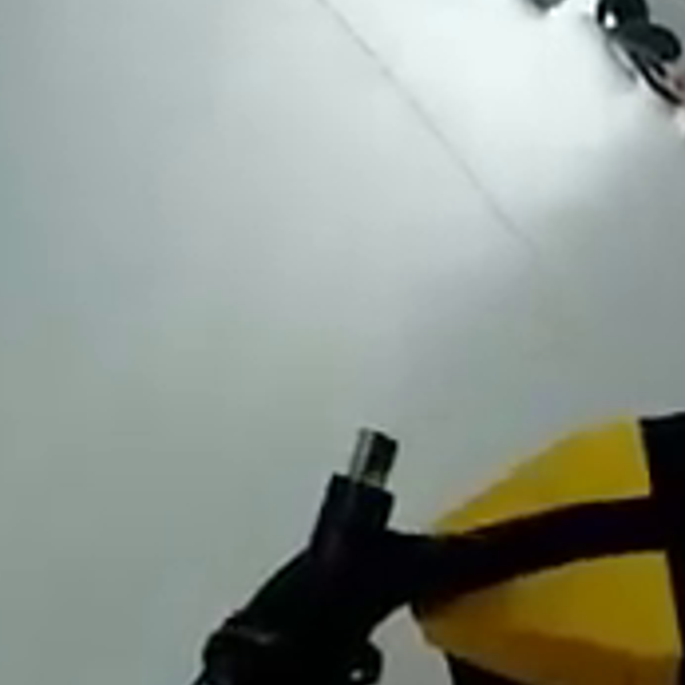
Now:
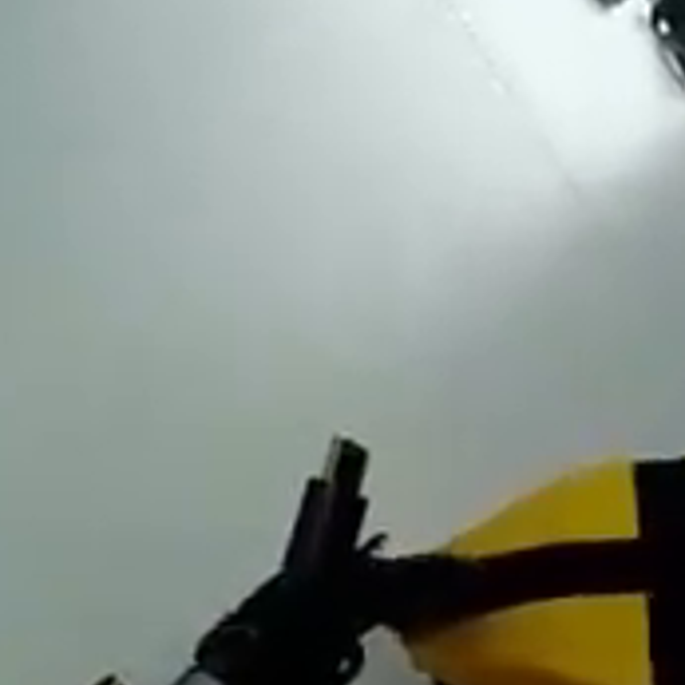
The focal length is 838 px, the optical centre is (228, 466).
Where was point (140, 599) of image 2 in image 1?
[113, 636]
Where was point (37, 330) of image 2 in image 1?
[2, 406]
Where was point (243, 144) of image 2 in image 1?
[181, 208]
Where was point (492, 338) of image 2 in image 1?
[438, 360]
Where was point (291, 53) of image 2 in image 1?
[223, 111]
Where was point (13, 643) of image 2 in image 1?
[3, 682]
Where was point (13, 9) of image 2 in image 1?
out of view
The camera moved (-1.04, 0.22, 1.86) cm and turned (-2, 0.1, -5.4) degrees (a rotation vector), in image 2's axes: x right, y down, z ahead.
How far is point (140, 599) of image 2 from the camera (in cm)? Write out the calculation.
Match in image 1: (113, 636)
Lens distortion: small
Without the rotation = (113, 636) rotated by (2, -0.1, 5.4) degrees = (98, 594)
Parallax in x = 98 - 140 = -42 px
Pixels from centre = 98 - 228 = -130 px
Depth = (focal length · move right - pixels from centre · move ahead) / parallax = (838 · (-1.04) - (-130) · 1.86) / (-42) = (-871.52 - (-241.8)) / (-42) = -629.72 / (-42) = 15.0 cm
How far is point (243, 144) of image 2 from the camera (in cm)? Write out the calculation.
Match in image 1: (181, 208)
Lens distortion: too large to triangulate
Estimated depth ≈ 20.9 cm
